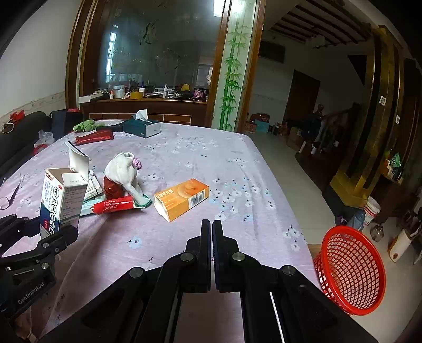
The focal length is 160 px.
- Out of point (318, 189) and the bench at (237, 169), which is closer in?
[a] point (318, 189)
[b] the bench at (237, 169)
- [b]
- Straight-line distance, the orange carton at (182, 199) to point (317, 148)?
[a] 213 cm
[b] 336 cm
- [b]
- Could you estimate how far the orange carton at (182, 199) is from the camera?
[a] 59 cm
[b] 28 cm
- [b]
- Estimate how far from the lens point (317, 148) is.
[a] 267 cm
[b] 118 cm
[c] 178 cm
[d] 401 cm
- [a]
